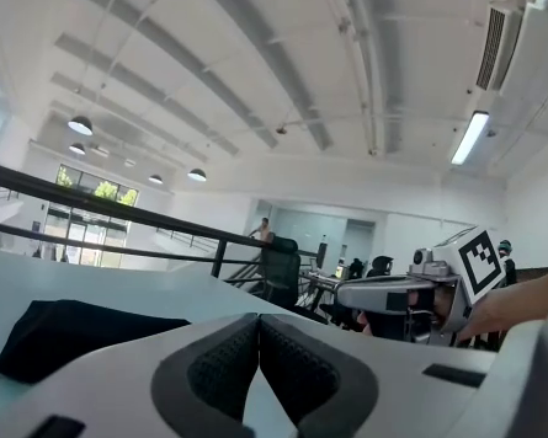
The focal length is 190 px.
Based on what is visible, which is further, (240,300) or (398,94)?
(398,94)

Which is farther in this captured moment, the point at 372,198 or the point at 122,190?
the point at 122,190

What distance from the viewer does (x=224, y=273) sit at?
364.7 cm

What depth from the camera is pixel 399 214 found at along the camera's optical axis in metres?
3.672

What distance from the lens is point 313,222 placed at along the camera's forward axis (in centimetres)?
590.2

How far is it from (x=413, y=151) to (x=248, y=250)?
4270 millimetres

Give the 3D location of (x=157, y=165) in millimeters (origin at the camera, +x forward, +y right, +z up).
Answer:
(6592, -4733, 2234)

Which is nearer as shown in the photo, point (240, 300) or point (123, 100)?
point (240, 300)

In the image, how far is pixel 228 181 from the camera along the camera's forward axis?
20.009 feet

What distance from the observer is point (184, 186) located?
7.096 meters

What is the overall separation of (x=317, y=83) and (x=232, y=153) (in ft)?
12.583

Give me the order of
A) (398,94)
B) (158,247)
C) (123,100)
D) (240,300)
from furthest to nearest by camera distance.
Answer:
(158,247), (123,100), (398,94), (240,300)

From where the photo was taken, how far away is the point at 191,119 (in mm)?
4507

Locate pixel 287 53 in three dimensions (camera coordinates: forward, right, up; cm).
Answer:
(231.1, 25.7, 252.9)

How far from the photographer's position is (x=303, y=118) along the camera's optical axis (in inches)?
141.23

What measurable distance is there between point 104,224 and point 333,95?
9018 mm

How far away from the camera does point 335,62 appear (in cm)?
226.0

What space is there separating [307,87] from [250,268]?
153.78 inches

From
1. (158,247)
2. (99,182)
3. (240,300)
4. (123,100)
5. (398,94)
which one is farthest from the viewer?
(158,247)

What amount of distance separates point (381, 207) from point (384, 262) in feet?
7.848

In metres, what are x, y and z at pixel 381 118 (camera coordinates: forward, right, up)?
(2.829, 1.885, 1.740)

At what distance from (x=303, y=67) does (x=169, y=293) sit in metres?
3.439

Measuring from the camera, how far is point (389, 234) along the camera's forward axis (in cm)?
369.0
